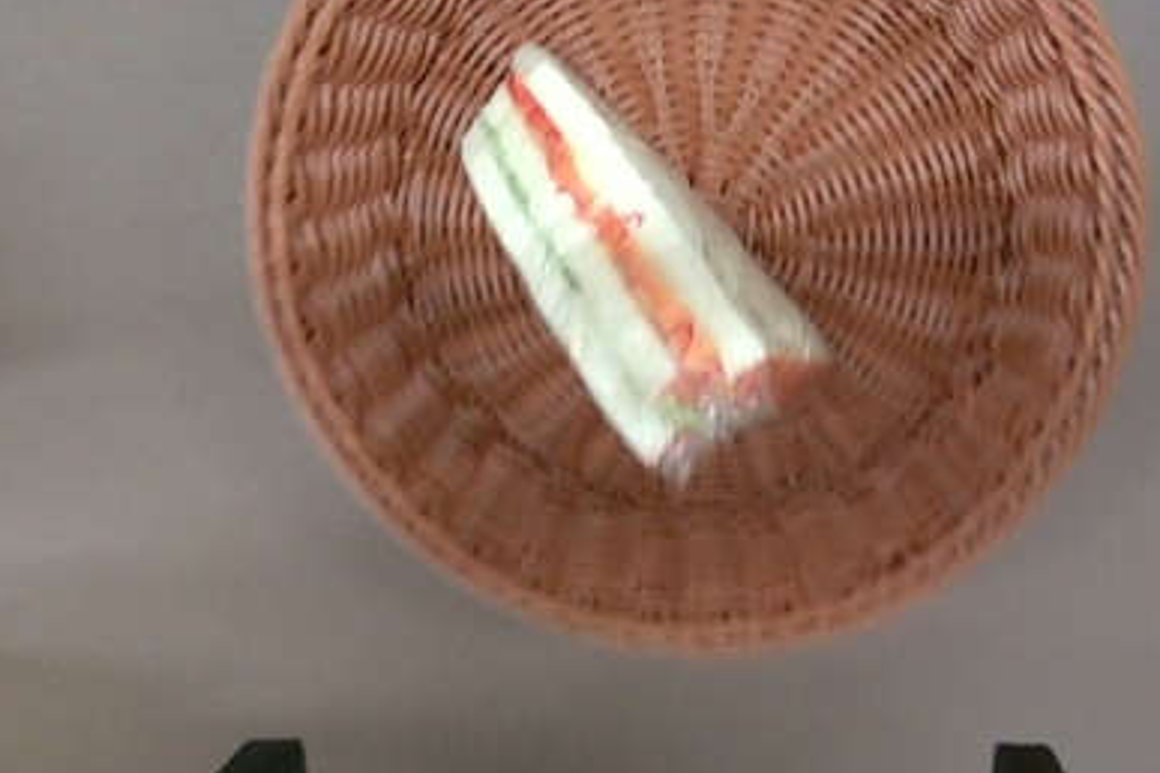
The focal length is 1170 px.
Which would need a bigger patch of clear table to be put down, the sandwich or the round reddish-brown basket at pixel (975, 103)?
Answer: the round reddish-brown basket
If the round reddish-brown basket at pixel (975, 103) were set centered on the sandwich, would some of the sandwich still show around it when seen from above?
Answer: no
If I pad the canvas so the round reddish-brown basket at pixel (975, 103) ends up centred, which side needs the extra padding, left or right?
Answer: right
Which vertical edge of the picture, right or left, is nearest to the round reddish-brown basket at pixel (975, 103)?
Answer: right
